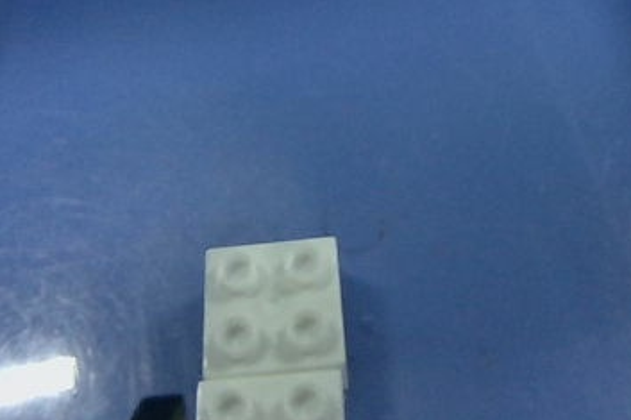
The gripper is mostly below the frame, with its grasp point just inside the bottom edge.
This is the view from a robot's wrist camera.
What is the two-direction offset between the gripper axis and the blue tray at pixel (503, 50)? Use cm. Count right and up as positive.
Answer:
2.9, 6.5
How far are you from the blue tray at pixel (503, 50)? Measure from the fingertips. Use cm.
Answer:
13.4
